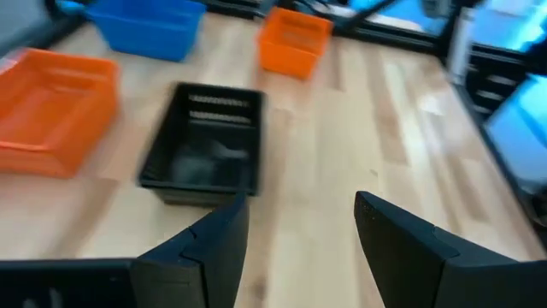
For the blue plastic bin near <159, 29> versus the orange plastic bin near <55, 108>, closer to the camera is the orange plastic bin.
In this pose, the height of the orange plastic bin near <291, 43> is 5.6 cm.
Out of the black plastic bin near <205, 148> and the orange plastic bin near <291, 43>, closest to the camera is the black plastic bin.
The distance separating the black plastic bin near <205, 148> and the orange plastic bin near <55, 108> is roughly 20.7 cm.
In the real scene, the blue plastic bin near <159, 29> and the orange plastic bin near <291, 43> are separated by 26.4 cm, point to point.
